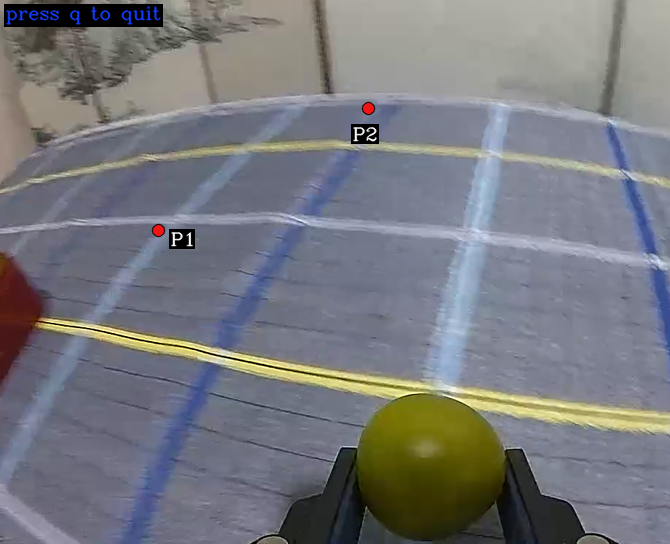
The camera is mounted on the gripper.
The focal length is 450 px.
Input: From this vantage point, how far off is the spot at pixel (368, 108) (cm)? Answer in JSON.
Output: {"value_cm": 42.3}
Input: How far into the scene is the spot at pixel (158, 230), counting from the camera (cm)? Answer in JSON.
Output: {"value_cm": 30.9}
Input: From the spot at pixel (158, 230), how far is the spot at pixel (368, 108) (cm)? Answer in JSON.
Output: {"value_cm": 23.1}
